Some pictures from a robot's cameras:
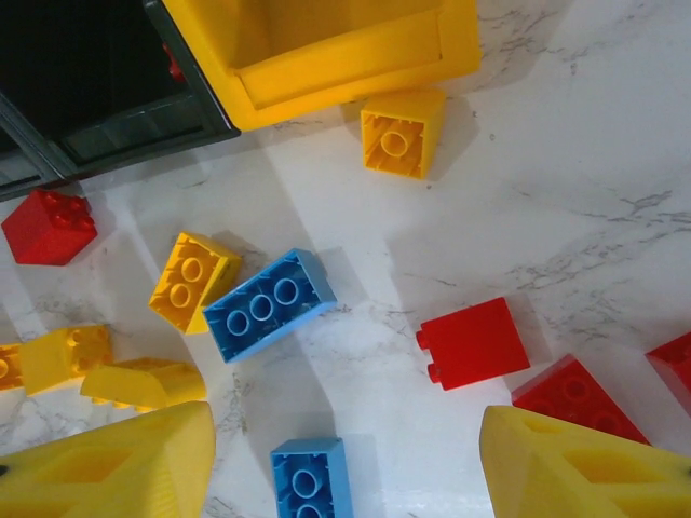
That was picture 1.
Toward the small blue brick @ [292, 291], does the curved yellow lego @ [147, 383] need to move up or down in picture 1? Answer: up
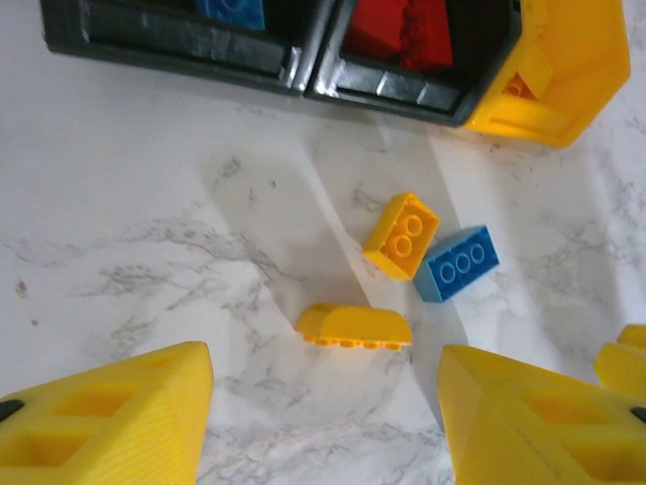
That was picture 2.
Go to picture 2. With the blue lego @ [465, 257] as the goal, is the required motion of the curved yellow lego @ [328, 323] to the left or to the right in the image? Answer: right
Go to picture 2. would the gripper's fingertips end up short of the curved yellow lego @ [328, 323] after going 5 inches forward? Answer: no
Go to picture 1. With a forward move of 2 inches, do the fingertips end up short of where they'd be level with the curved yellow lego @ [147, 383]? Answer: yes
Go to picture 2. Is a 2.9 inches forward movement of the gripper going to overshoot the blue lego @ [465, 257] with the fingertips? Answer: no
